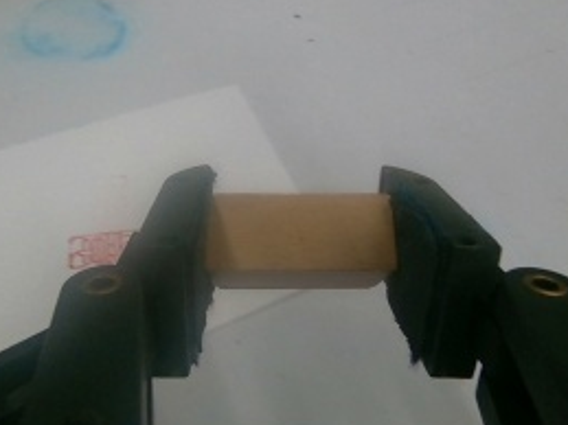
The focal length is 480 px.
**Question:** hey which is further back, the spot at pixel (104, 200) or the wooden stamp block at pixel (299, 235)
[1] the spot at pixel (104, 200)
[2] the wooden stamp block at pixel (299, 235)
**Answer:** 1

**Question:** What distance is the spot at pixel (121, 279) from the camera at?
[1] 10.8cm
[2] 6.7cm
**Answer:** 2

**Question:** Quick one: the spot at pixel (284, 386) or the spot at pixel (145, 1), which is farther out from the camera?
[1] the spot at pixel (145, 1)
[2] the spot at pixel (284, 386)
**Answer:** 1

**Question:** In three-dimensional space, how far apart are the wooden stamp block at pixel (299, 235) and the spot at pixel (121, 279)?
[1] 3.2cm
[2] 2.1cm
**Answer:** 1

